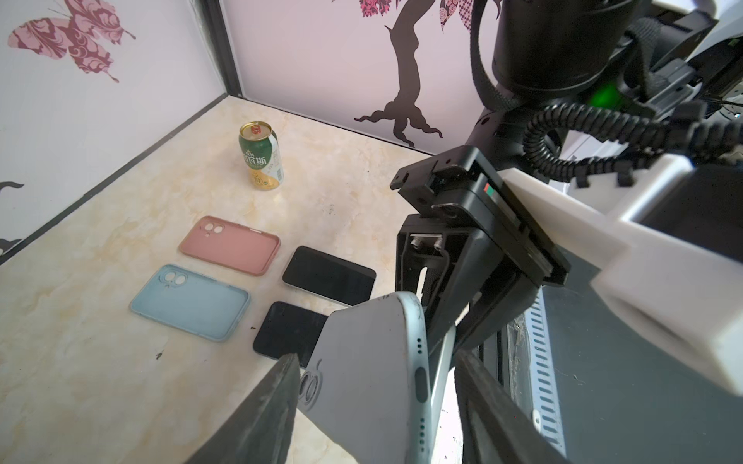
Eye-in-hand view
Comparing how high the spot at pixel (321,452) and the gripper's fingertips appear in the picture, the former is lower.
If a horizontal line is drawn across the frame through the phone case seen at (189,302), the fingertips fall below it.
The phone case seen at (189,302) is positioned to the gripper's left.
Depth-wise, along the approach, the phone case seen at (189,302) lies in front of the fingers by 9.1 in.
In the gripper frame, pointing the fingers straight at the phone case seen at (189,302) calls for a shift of 10.8 in to the left and 7.3 in down.
